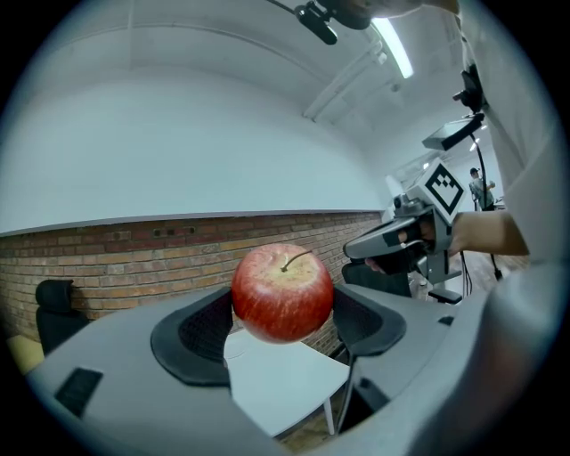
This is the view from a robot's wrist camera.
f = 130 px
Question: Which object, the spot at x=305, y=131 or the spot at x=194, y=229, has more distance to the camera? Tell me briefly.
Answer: the spot at x=305, y=131

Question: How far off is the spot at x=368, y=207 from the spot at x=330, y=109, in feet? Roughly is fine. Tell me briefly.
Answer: approx 5ft

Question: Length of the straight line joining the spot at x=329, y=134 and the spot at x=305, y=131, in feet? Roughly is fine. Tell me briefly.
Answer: Straight line: 2ft.

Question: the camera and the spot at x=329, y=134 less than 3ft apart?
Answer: No

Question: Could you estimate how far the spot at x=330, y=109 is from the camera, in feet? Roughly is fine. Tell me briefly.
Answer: 5ft, roughly.

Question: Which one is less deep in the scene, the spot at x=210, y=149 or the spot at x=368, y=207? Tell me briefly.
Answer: It's the spot at x=210, y=149.

